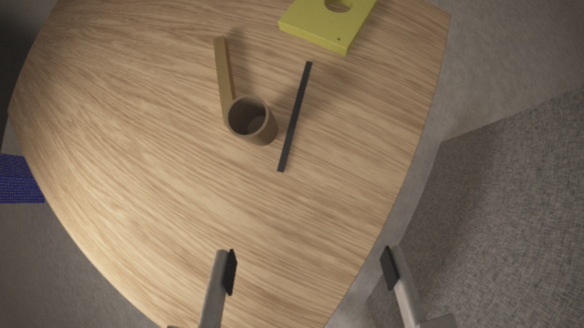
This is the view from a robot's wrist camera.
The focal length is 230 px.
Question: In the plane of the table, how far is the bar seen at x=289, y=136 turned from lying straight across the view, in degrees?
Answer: 75

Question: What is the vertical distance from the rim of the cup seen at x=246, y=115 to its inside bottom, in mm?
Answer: 70

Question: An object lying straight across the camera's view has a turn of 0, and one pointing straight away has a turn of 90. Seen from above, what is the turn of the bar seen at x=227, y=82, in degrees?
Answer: 77

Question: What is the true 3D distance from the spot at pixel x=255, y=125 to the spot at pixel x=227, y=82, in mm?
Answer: 77

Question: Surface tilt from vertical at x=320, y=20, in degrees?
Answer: 90

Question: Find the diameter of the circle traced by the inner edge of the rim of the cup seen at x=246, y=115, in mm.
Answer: 45

